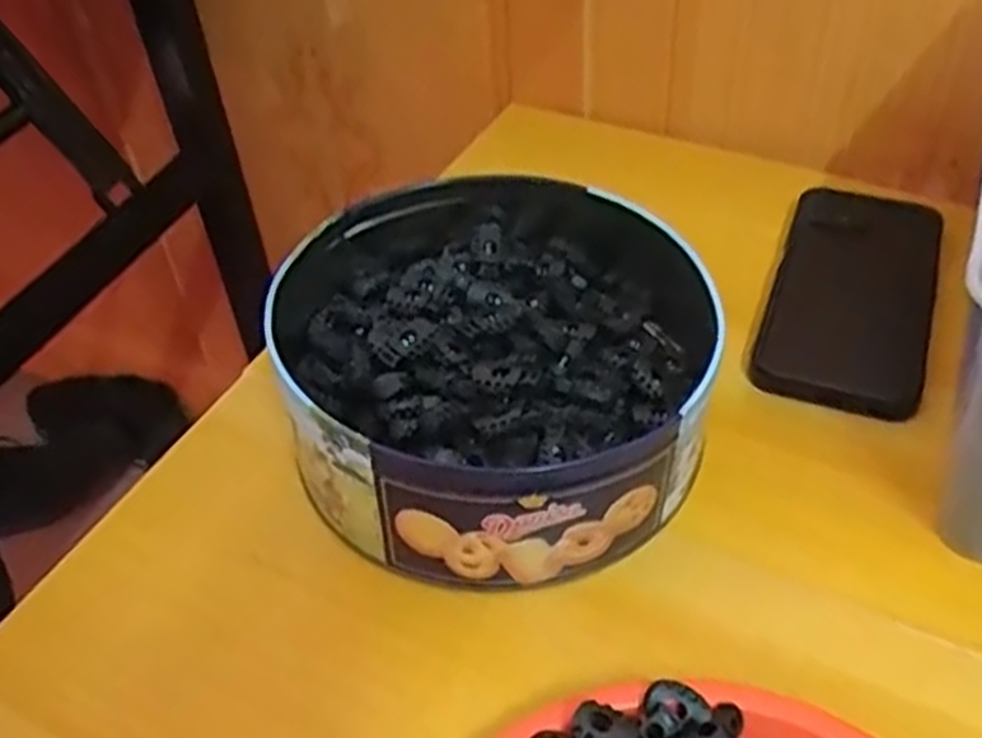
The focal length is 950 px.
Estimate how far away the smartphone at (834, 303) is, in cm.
49.5
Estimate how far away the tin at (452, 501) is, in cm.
44.0
